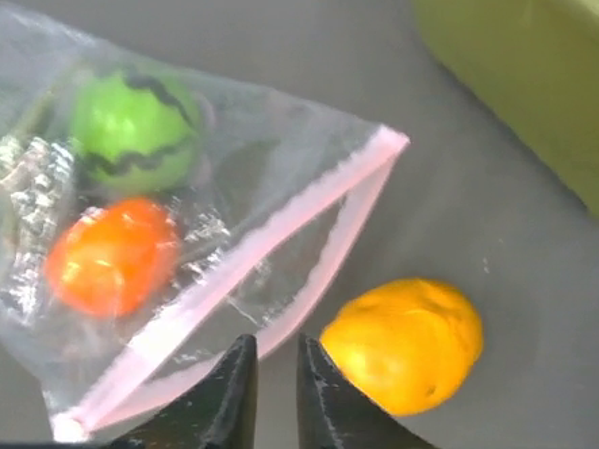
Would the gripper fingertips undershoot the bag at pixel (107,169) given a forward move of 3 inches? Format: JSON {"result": true}
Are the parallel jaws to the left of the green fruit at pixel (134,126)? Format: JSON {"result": false}
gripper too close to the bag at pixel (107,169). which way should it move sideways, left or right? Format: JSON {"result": "right"}
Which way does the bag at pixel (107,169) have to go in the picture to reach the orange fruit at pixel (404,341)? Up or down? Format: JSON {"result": "down"}
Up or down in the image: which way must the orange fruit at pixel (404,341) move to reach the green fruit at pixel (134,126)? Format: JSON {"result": "up"}
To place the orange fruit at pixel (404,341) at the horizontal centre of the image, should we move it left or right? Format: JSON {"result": "left"}
